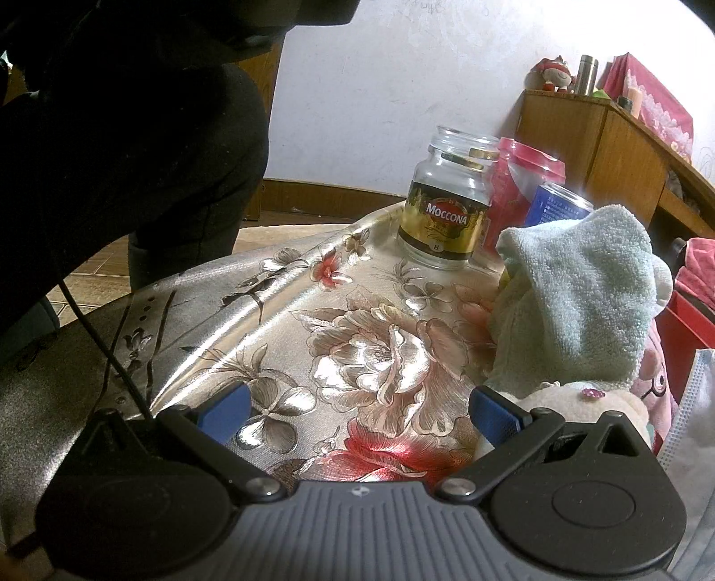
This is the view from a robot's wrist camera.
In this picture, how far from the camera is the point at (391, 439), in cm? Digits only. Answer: 14.7
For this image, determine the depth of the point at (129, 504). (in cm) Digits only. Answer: 4.1
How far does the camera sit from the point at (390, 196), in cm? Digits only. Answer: 111.8
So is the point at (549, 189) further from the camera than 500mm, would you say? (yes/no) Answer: No.
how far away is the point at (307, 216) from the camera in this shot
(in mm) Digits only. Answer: 1103
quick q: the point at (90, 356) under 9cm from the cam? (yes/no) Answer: No.
